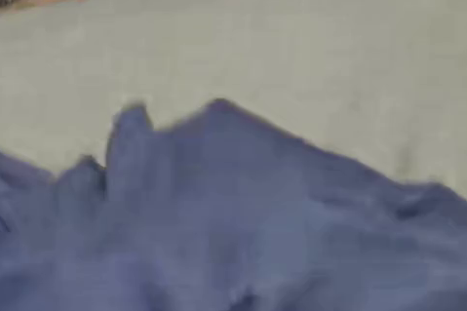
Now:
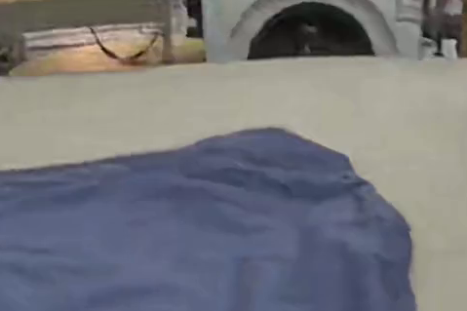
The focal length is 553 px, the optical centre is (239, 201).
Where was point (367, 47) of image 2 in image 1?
out of view
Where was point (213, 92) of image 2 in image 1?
out of view
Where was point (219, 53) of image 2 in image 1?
out of view
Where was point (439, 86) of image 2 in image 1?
out of view
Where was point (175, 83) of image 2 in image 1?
out of view
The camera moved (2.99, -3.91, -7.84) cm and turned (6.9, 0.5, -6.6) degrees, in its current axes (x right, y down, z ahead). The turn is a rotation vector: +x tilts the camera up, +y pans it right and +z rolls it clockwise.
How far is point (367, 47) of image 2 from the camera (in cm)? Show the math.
Match in image 1: out of view, so can't triangulate
Estimated depth ≈ 145.5 cm
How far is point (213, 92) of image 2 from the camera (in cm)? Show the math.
Match in image 1: out of view, so can't triangulate
Estimated depth ≈ 93.8 cm
